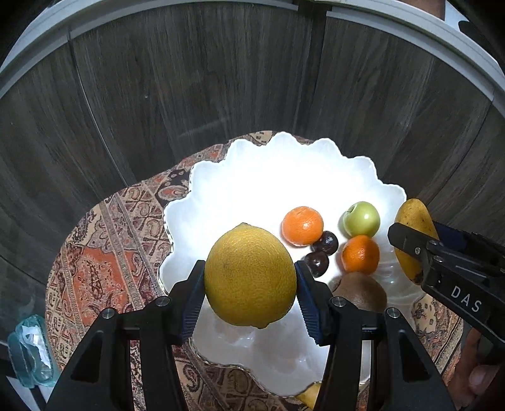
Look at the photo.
Which one is more in the foreground, the brown kiwi located at (363, 292) or the patterned cloth located at (101, 253)? Answer in a sentence. Answer: In the comparison between the brown kiwi located at (363, 292) and the patterned cloth located at (101, 253), the closer to the camera is the brown kiwi.
Could you tell me the width of the round yellow citrus fruit located at (250, 274) in centimeters? Answer in a sentence. Answer: A grasp on the round yellow citrus fruit located at (250, 274) requires a jaw opening of about 4.8 cm.
Identify the one closer to the camera: the round yellow citrus fruit located at (250, 274) or the yellow mango located at (410, 218). Answer in a sentence. Answer: Between the round yellow citrus fruit located at (250, 274) and the yellow mango located at (410, 218), the one that comes first in depth is the round yellow citrus fruit.
Which sits further from the lens, the green apple located at (361, 219) or the white scalloped bowl located at (240, 177)? Answer in a sentence. Answer: Depth comparison of the white scalloped bowl located at (240, 177) and the green apple located at (361, 219): the farther is the white scalloped bowl.
